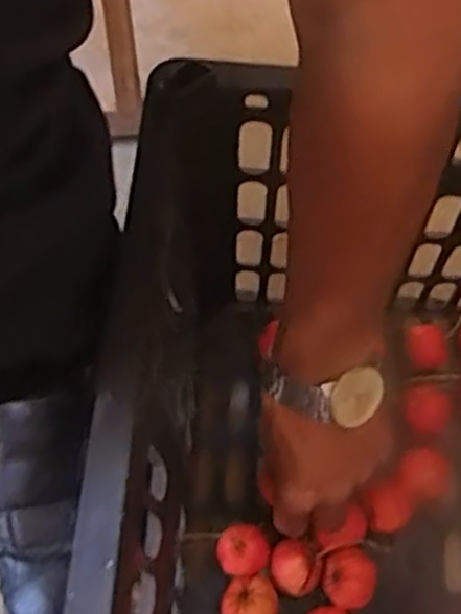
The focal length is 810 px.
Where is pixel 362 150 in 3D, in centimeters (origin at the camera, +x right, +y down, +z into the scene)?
(5.0, -6.0, 30.3)

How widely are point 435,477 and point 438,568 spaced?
6.1 cm

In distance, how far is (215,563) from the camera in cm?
53.2

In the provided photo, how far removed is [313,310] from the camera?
0.396m

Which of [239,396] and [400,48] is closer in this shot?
[400,48]

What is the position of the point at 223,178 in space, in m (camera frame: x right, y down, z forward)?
(-0.004, -0.073, 0.456)

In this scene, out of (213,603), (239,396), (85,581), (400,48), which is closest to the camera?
(400,48)

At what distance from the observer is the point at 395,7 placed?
0.247 metres

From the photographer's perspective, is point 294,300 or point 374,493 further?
point 374,493

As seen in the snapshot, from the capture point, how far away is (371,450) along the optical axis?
473 mm

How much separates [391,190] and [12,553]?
35.6 centimetres

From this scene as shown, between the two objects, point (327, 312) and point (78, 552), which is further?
point (327, 312)

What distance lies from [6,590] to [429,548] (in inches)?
10.69

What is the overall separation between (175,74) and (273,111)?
55 millimetres

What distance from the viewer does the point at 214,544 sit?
0.537 m

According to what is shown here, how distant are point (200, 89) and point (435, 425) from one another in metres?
0.301

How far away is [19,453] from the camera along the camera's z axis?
0.533 metres

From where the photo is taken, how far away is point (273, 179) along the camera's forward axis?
46.5 cm

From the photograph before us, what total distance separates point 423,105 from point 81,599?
0.691ft

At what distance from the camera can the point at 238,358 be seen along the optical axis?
2.005ft

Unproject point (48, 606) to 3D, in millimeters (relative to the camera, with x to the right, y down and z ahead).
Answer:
(-108, 179, 518)

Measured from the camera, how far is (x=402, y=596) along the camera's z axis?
547 mm

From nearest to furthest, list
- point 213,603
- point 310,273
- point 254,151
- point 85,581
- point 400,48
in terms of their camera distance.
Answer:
point 400,48 → point 85,581 → point 310,273 → point 254,151 → point 213,603
